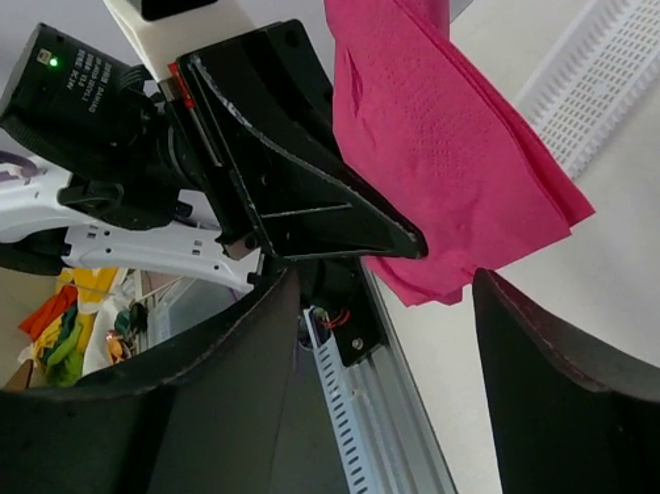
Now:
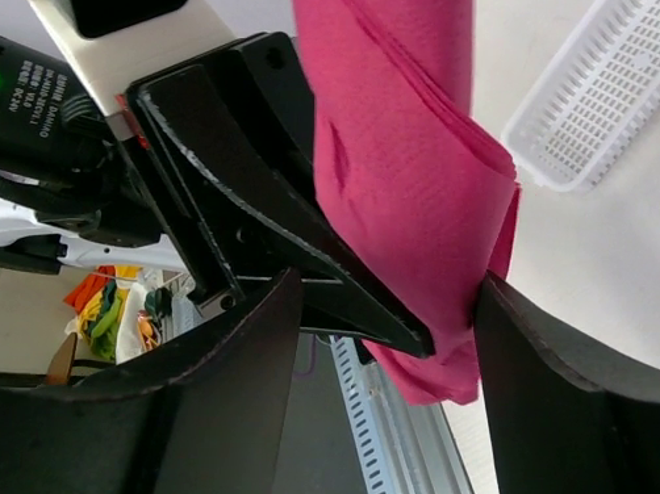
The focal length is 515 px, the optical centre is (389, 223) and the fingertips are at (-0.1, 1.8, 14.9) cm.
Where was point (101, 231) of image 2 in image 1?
[123, 208]
